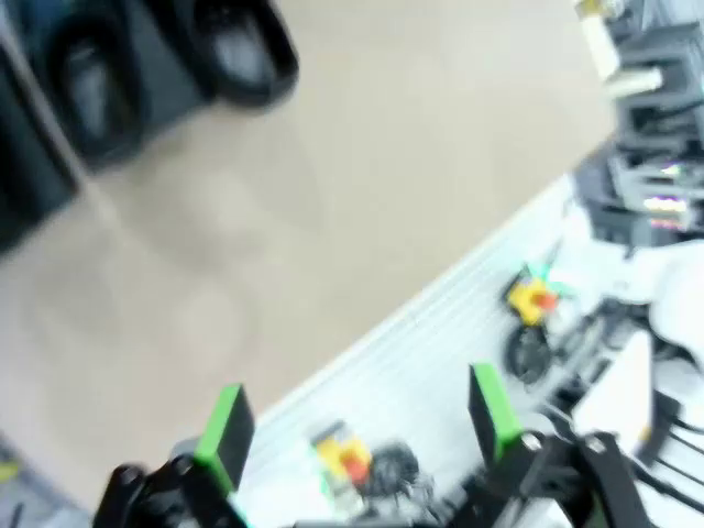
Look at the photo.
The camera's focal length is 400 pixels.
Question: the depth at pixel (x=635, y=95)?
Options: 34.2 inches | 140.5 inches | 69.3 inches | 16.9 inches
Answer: 69.3 inches

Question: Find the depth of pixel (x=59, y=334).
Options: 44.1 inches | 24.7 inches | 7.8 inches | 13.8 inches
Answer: 13.8 inches

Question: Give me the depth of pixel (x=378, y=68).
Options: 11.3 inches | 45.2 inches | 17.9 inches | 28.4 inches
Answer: 17.9 inches

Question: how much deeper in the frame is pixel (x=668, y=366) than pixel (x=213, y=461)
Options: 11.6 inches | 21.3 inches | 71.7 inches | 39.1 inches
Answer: 71.7 inches

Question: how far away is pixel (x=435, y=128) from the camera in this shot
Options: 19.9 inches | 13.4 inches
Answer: 19.9 inches

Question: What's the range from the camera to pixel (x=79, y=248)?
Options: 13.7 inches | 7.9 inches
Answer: 13.7 inches

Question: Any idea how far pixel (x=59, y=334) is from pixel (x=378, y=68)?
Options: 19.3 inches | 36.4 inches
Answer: 19.3 inches

